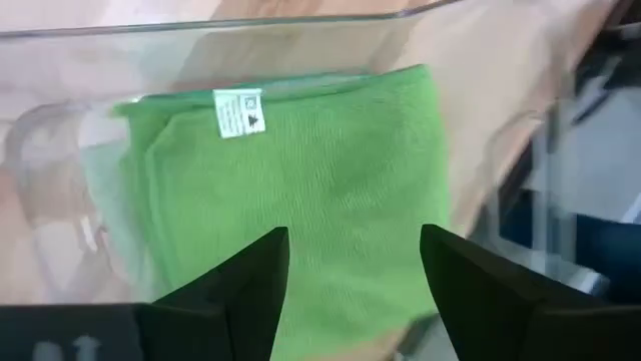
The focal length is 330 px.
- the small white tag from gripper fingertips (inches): 4.1
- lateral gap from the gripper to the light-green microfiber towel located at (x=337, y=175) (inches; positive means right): -0.1
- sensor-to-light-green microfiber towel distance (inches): 7.7
